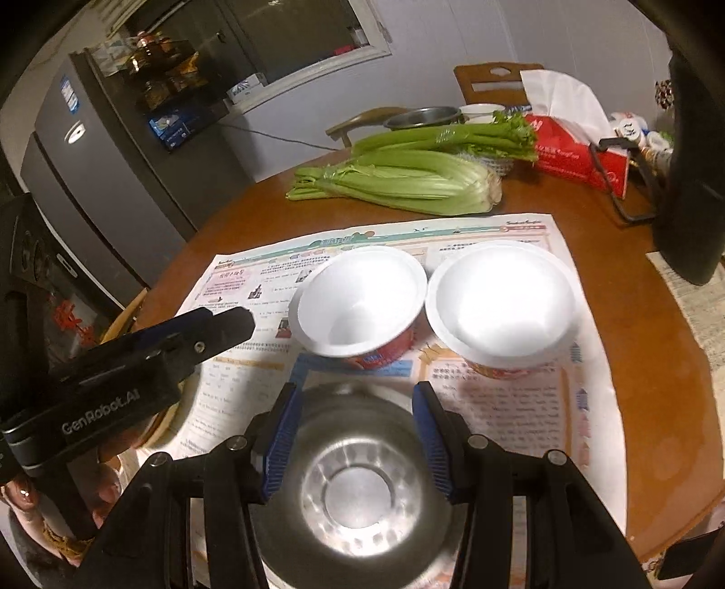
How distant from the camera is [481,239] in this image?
267 millimetres

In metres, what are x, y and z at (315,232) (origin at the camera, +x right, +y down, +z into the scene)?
(-0.065, -0.124, 0.392)

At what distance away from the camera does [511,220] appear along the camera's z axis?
10.70 inches

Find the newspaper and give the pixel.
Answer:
(512,408)

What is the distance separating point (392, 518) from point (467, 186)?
31.4cm

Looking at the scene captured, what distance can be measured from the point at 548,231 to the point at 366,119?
116.8cm

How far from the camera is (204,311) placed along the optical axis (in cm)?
17.1

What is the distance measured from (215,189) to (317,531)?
52.46 inches

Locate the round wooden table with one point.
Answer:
(657, 363)

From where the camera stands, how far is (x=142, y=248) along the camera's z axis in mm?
906

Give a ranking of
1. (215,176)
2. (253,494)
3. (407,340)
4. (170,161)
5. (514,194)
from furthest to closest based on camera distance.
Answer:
(215,176), (170,161), (514,194), (407,340), (253,494)

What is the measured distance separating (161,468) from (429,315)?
6.35 inches

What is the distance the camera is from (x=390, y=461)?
0.554ft

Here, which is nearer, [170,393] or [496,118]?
[170,393]

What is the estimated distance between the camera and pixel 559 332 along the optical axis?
0.14 metres

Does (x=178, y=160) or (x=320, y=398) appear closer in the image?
(x=320, y=398)

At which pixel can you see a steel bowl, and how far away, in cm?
[358, 490], 16.5 cm

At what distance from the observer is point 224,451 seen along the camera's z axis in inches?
2.84

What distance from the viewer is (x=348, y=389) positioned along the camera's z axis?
169 millimetres

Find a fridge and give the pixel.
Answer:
(104, 181)

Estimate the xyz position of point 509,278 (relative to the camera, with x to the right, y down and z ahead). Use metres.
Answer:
(0.116, -0.029, 0.193)
